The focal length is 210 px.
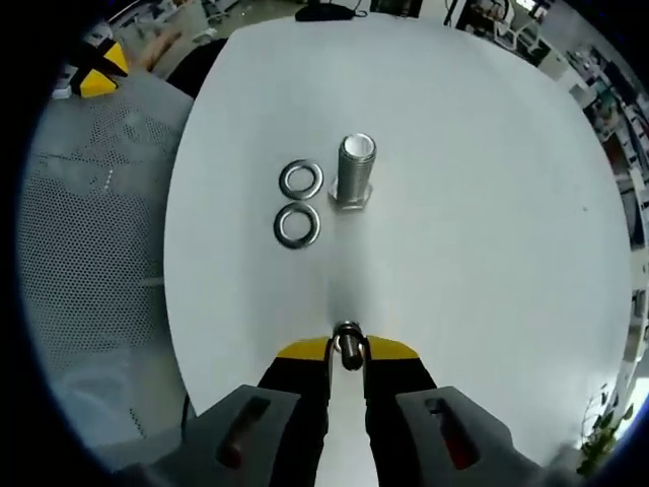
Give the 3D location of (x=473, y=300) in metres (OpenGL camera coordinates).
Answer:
(0.113, -0.048, -0.152)

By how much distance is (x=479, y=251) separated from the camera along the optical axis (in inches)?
6.29

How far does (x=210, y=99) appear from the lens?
0.190m

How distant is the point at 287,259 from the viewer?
6.14 inches

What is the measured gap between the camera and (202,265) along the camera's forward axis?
15.4 centimetres

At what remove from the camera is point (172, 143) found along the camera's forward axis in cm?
18.6

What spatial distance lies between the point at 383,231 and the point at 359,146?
0.077 meters

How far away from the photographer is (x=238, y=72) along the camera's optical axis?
0.655ft

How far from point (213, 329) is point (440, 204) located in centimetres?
21.8

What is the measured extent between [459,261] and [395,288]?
61 millimetres

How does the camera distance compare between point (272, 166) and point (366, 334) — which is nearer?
point (366, 334)

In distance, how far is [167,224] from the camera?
0.159m

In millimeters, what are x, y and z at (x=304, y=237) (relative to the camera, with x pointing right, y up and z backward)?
(-26, 4, -158)

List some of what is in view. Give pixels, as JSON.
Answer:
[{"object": "stud", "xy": [350, 352]}, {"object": "washer", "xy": [349, 331]}]

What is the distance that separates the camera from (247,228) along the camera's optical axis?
16.0cm

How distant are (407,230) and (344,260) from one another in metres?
0.054

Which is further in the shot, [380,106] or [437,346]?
[380,106]

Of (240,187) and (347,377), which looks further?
(240,187)
